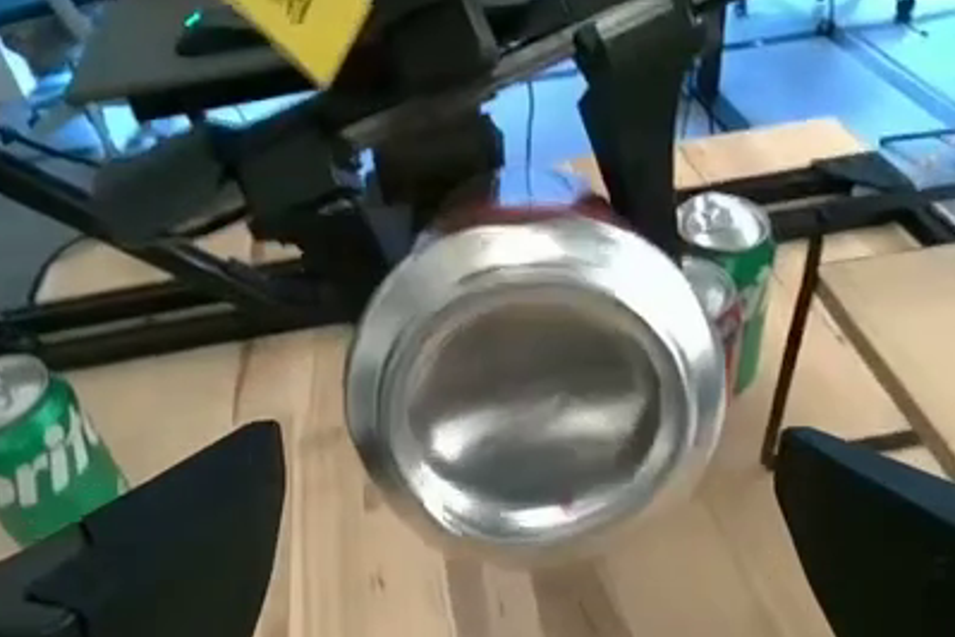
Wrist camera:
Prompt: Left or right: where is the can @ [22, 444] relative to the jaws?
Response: left

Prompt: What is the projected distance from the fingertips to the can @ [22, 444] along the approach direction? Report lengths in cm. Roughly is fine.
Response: roughly 24 centimetres

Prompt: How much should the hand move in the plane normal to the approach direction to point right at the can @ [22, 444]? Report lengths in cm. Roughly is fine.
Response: 24 centimetres left and 14 centimetres down

